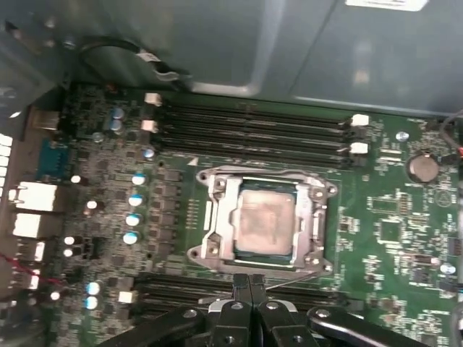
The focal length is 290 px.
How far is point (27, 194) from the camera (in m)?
0.178
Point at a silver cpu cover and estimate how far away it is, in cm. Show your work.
Position in the image: (264, 223)
Edge pixels: (205, 218), (324, 226)
Size in pixels = √((324 − 205)² + (226 − 218)²) = 119 px
Actual size ≈ 8.4 cm
Distance = focal length × actual size / size in pixels = 290 × 8.4 / 119 = 20.5 cm
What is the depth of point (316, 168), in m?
0.212
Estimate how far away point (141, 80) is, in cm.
21.0
